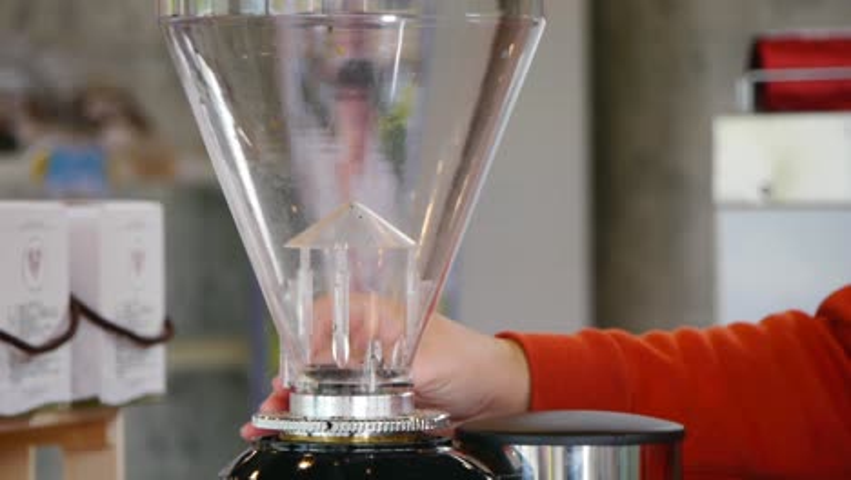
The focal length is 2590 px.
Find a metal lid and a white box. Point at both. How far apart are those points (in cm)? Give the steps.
Metal lid: pixel (571, 430), depth ≈ 152.4 cm
White box: pixel (119, 299), depth ≈ 187.3 cm
Difference across the image ≈ 31.6 cm
Depth difference = 187.3 - 152.4 = 34.9 cm
Total distance = √(difference across the image² + depth difference²) = √(31.6² + 34.9²) = 47.1 cm
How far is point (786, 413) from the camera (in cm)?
175.0
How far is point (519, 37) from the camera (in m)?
1.489
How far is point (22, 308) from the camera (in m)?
1.767
